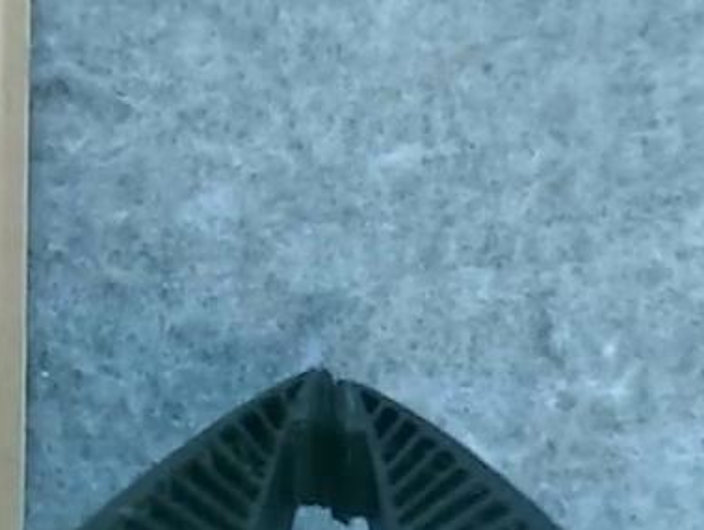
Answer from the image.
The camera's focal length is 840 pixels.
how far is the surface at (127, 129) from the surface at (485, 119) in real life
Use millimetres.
65 millimetres
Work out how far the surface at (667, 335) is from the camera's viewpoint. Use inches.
5.3 inches
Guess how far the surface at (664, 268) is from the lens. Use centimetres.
13.7 centimetres
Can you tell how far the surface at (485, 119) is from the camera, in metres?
0.145 metres
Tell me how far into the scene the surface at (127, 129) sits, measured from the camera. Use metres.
0.154 metres
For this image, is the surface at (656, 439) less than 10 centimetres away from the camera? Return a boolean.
false
